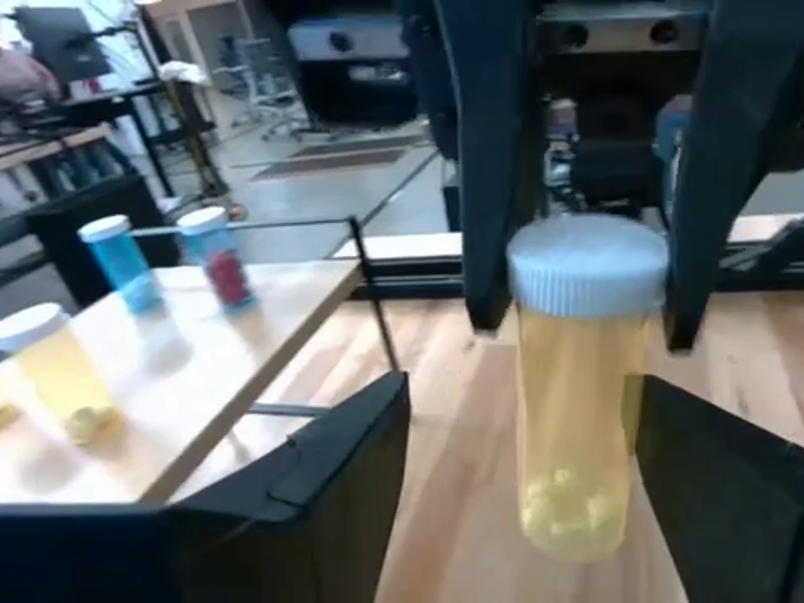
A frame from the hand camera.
**Which is nearer to the camera, would you say: the yellow bottle near (32,334) or the ribbed white cap near (103,228)?**
the yellow bottle

**Estimate how far the yellow bottle near (32,334) lies from the ribbed white cap near (103,228) in the physical scene.**
around 0.14m

